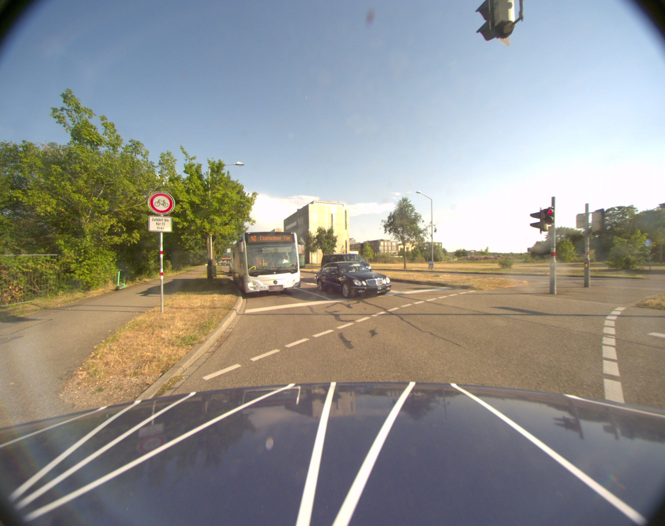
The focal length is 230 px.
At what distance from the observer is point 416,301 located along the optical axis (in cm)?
853

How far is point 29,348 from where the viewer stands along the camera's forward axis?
4543mm

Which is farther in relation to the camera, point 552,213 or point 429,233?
point 429,233

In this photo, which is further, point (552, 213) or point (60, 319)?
point (552, 213)

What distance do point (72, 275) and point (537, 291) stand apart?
836 inches

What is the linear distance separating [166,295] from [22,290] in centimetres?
459

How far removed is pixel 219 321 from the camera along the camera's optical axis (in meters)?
6.23

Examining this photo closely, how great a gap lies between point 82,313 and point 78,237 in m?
5.35

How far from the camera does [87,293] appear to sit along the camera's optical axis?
10.9 metres

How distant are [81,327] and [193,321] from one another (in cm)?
264

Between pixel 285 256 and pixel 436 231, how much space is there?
27.1 metres

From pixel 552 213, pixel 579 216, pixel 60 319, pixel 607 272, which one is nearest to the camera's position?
pixel 60 319

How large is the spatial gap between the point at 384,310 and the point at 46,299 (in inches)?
539

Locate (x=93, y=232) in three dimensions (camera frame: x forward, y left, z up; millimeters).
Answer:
(10799, 11100, 1515)

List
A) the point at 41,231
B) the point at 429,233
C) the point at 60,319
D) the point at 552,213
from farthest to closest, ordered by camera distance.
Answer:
the point at 429,233 > the point at 41,231 > the point at 552,213 > the point at 60,319

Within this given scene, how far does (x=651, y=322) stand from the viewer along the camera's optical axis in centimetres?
515

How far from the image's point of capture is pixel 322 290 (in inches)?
448

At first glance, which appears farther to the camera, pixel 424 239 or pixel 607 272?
pixel 424 239

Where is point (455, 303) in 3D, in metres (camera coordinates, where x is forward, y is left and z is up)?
(7.87, -4.09, -1.29)

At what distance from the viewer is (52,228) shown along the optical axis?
11573 millimetres

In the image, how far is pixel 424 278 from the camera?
52.6ft

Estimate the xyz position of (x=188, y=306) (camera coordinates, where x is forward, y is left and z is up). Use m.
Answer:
(8.50, 5.28, -1.49)

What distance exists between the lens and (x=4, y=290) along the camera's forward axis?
856cm
